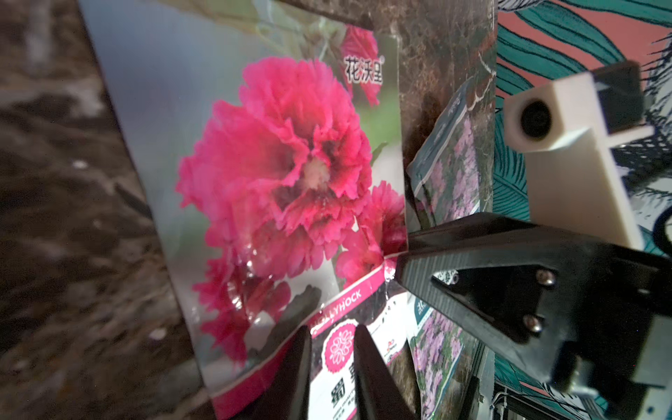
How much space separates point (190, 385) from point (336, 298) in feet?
0.190

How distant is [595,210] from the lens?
0.109 metres

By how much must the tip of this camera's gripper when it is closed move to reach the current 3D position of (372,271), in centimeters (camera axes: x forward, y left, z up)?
(2.5, -2.1, 1.8)

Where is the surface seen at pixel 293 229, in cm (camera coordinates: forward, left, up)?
(8.7, 1.4, -0.9)

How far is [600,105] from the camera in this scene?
10.1 centimetres

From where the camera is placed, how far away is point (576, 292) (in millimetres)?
90

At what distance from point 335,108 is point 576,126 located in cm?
10.7

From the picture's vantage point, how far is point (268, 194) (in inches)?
3.12

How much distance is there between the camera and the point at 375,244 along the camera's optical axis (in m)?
0.119

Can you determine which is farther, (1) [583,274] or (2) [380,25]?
(2) [380,25]

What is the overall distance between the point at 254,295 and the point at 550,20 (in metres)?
0.521

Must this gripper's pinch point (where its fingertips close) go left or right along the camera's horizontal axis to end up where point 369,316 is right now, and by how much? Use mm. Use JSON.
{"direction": "right", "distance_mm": 21}

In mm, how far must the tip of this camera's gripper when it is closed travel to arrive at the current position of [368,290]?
33

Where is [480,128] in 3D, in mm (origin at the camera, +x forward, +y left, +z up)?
(283, -180, 84)

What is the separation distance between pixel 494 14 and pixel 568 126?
29.4 cm

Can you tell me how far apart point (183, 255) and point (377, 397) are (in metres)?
0.061

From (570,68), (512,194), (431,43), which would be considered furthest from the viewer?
(512,194)

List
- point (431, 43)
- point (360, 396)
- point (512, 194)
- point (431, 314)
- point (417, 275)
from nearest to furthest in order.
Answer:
point (360, 396) → point (417, 275) → point (431, 43) → point (431, 314) → point (512, 194)

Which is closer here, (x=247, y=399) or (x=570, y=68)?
(x=247, y=399)

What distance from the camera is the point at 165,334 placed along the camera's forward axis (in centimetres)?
6.1

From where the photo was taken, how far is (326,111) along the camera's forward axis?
0.094 metres

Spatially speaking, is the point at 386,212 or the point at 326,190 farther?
the point at 386,212

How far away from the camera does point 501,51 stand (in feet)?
1.272

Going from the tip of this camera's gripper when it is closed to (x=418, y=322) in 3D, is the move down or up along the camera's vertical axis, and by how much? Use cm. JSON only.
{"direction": "down", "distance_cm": 3.4}

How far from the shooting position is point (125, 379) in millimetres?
55

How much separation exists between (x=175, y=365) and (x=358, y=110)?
107 mm

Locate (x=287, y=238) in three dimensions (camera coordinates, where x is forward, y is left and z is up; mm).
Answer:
(86, 16, -12)
